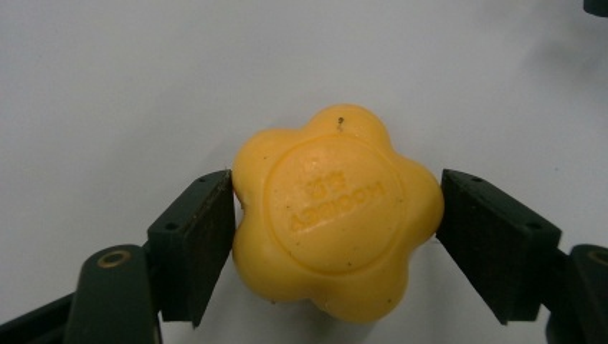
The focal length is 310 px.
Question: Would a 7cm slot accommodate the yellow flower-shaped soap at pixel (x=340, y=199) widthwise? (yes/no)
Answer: yes

